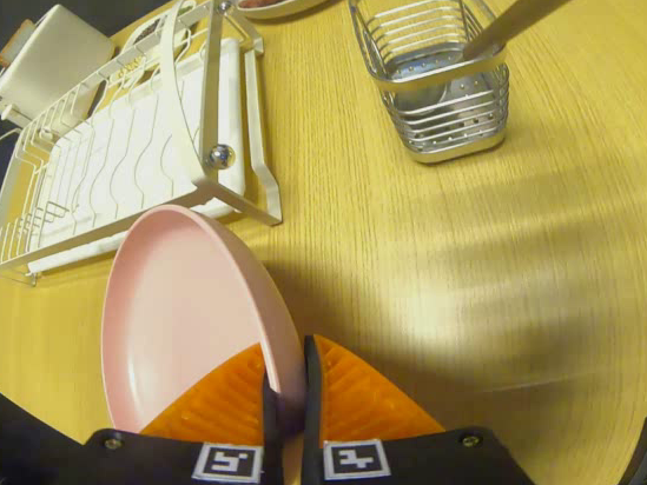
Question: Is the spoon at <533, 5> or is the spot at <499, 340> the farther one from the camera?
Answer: The spot at <499, 340>.

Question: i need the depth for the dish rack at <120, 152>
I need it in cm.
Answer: 40.0 centimeters.

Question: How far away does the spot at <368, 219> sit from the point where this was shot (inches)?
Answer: 9.8 inches.

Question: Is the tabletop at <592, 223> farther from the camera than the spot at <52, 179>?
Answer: Nope.

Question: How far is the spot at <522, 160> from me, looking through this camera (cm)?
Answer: 21.5 centimeters.

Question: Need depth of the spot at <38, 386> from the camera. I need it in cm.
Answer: 34.0 centimeters.

